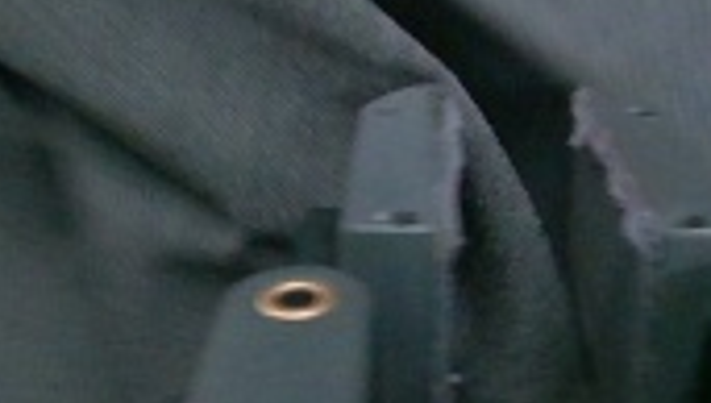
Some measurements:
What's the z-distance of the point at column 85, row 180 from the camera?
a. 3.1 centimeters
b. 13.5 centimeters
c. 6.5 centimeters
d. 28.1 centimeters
b
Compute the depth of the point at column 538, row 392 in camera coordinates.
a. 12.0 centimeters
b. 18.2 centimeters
a
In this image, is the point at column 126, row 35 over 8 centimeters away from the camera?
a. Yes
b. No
a
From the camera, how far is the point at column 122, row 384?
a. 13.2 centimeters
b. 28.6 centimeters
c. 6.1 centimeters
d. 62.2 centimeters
a
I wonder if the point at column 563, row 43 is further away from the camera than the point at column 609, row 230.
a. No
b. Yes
b
